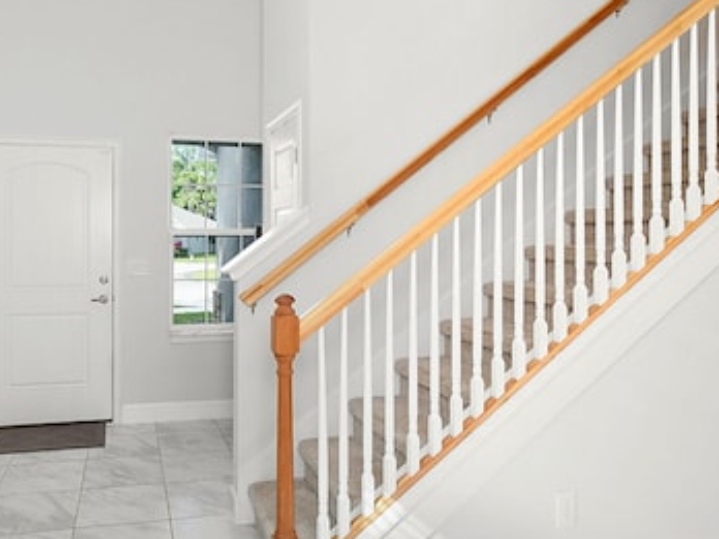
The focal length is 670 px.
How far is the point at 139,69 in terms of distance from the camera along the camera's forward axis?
4747 millimetres

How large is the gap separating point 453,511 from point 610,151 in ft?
7.51

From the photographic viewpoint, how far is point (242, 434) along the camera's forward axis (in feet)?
10.4

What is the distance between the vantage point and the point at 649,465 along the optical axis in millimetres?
2540

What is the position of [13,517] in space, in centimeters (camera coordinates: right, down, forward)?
(-172, 124, 313)

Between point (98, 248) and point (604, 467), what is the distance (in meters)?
3.68

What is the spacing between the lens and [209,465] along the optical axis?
4.04 meters

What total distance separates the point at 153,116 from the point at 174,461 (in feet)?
8.20

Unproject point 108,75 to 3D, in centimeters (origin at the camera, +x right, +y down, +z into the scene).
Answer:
(-187, -145, 467)

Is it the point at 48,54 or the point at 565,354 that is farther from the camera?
the point at 48,54

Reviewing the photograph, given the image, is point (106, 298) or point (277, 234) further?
point (106, 298)

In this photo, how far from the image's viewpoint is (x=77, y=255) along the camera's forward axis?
15.4 ft

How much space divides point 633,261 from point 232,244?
3.34 m

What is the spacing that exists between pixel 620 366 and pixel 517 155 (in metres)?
0.81

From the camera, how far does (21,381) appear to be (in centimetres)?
458

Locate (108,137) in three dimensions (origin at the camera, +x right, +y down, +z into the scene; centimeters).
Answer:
(-187, -98, 469)

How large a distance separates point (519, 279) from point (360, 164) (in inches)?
46.0

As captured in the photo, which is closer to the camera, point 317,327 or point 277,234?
point 317,327

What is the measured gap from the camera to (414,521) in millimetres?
2203

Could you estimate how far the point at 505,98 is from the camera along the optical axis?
3.46 metres

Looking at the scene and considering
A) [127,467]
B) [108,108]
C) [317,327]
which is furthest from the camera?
[108,108]

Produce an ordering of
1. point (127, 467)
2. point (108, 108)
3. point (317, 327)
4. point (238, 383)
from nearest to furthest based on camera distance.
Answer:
1. point (317, 327)
2. point (238, 383)
3. point (127, 467)
4. point (108, 108)

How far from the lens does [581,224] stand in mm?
2475
